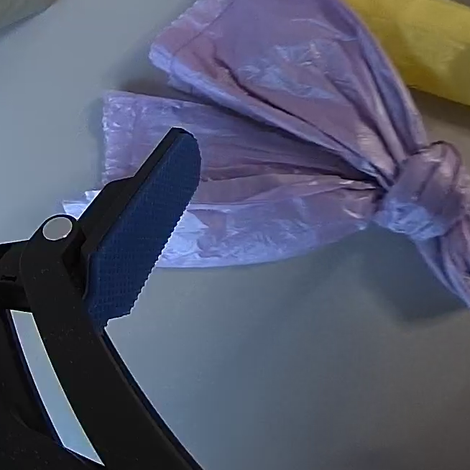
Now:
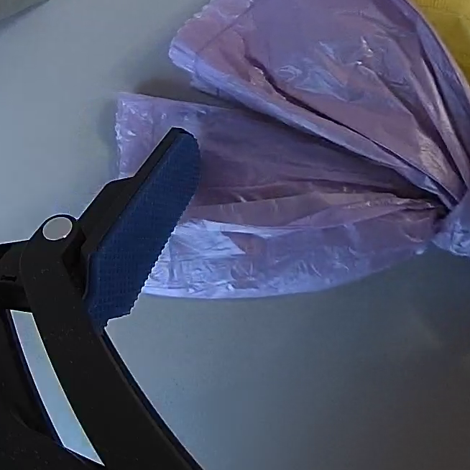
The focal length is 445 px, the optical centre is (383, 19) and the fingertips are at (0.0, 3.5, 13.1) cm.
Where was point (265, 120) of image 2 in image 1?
[230, 113]
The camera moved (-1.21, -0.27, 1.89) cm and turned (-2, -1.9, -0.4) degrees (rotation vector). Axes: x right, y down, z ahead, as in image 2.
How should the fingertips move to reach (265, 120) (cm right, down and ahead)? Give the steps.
Same point in image 1: (230, 113)
Lens distortion: large, but it mostly cancels out here
Without the rotation = (230, 113) rotated by (2, 1.9, 0.4) degrees = (247, 95)
Parallax in y = 95 - 120 = -25 px
Pixels from centre = 95 - 19 = 76 px
Depth = (focal length · move down - pixels from centre · move ahead) / parallax = (445 · (-0.27) - 76 · 1.89) / (-25) = (-120.15 - 143.64) / (-25) = -263.79 / (-25) = 10.6 cm
Right of the camera = (x - centre x) · depth / focal length = (265 - 383) · 10.6 / 445 = -2.8 cm
Down from the camera = (y - centre y) · depth / focal length = (120 - 19) · 10.6 / 445 = 2.4 cm
Offset = (right, down, depth) - fingertips = (-2.8, 2.4, 10.6) - (0.0, 3.5, 13.1) = (-2.8, -1.1, -2.5) cm
Would closing now pinch that exact spot? maybe
